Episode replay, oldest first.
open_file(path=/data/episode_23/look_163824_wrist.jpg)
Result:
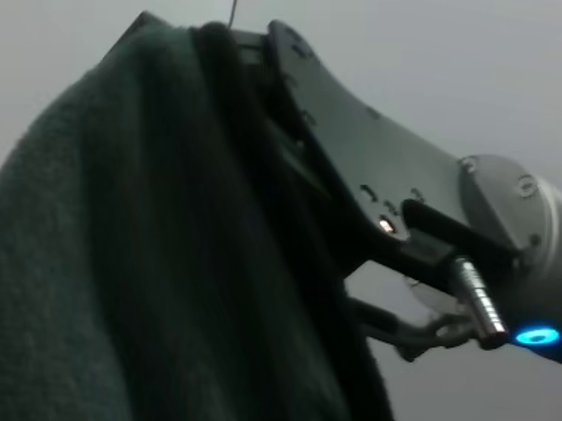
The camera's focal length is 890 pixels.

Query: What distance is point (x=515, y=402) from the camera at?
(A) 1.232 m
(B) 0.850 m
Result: B
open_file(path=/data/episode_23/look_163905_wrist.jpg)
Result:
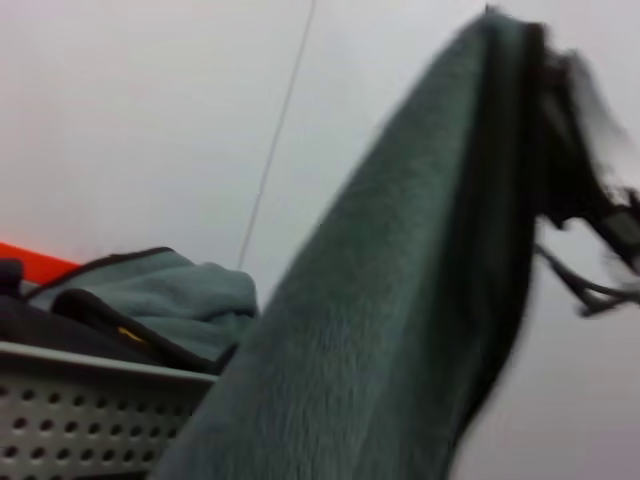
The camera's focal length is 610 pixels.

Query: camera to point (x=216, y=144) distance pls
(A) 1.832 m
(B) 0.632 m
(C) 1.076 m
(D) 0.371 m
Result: B
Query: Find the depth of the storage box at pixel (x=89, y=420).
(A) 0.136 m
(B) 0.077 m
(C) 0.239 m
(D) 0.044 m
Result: C
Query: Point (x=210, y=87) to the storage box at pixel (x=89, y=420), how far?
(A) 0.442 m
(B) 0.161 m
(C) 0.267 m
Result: A
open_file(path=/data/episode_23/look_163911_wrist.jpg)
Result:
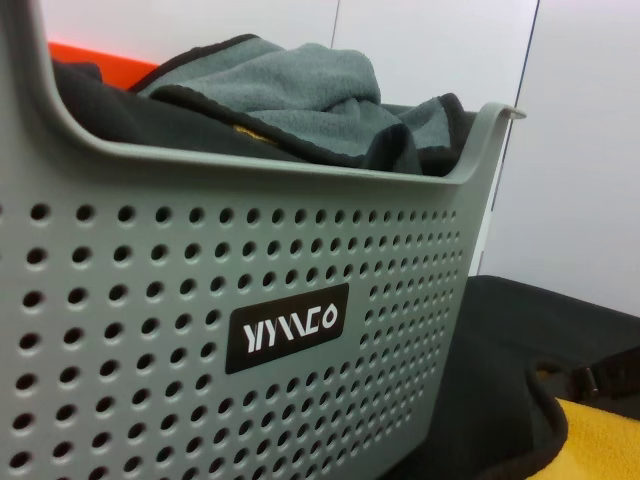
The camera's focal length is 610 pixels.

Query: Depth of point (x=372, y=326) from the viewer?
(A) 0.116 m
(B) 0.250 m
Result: B
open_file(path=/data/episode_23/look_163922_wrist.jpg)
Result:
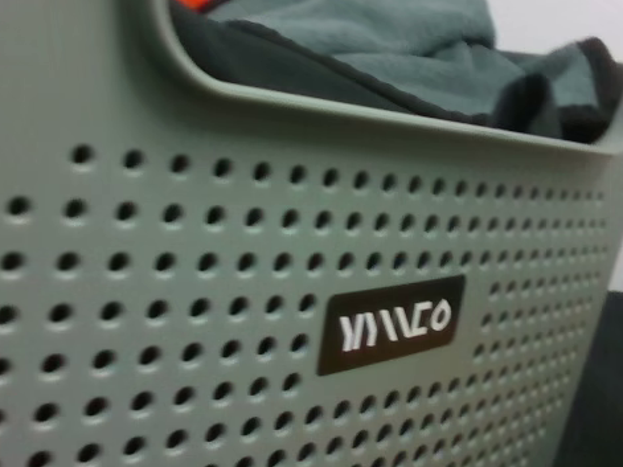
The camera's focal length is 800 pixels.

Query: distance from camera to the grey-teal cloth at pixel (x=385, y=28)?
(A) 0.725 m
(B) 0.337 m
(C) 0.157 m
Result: B
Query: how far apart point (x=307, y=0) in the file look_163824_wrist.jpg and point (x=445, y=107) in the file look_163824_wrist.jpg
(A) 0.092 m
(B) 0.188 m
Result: B
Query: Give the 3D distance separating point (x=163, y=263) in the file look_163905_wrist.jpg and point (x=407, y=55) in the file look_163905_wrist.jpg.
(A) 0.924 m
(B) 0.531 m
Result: B
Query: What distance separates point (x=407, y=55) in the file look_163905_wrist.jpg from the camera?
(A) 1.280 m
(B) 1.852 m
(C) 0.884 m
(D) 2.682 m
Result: C
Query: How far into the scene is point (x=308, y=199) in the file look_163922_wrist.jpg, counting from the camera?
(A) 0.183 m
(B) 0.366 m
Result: A
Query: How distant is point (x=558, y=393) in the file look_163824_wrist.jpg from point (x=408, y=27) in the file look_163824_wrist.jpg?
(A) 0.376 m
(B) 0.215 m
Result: A
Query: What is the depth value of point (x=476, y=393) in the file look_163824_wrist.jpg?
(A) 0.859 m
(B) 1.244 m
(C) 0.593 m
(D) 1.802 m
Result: A
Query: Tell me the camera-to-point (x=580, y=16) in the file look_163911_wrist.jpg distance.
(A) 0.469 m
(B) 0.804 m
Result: B
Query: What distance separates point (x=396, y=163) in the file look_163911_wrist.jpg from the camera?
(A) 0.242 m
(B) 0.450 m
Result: A
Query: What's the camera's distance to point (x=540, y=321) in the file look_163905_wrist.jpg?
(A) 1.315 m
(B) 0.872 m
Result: B
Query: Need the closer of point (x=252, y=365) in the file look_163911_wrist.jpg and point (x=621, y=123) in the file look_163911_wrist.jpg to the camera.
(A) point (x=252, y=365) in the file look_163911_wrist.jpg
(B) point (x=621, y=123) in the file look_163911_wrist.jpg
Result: A
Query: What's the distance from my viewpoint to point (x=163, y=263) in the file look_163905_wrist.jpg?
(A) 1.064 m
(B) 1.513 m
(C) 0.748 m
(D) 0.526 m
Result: D
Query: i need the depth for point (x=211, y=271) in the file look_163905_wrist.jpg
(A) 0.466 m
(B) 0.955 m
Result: A
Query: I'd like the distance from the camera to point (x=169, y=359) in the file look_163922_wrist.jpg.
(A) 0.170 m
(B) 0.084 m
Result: A
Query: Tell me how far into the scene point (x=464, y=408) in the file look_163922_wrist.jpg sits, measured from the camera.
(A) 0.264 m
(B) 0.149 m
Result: A
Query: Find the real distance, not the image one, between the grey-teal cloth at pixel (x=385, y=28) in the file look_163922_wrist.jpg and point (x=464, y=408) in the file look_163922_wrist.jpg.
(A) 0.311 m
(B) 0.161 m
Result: B
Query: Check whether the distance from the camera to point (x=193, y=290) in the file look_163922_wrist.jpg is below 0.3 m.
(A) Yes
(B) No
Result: A
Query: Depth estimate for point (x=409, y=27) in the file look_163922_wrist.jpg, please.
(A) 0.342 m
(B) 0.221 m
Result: A
